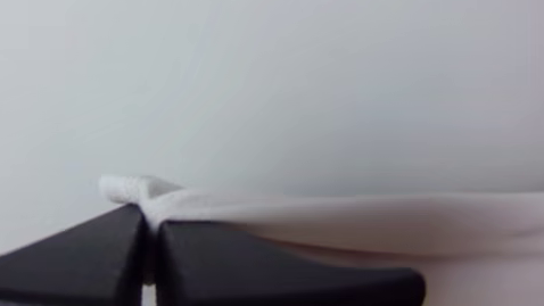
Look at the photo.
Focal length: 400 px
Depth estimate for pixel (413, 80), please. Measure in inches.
Looks like 17.4 inches.
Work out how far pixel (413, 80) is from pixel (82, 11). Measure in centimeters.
approx 37.7 centimeters
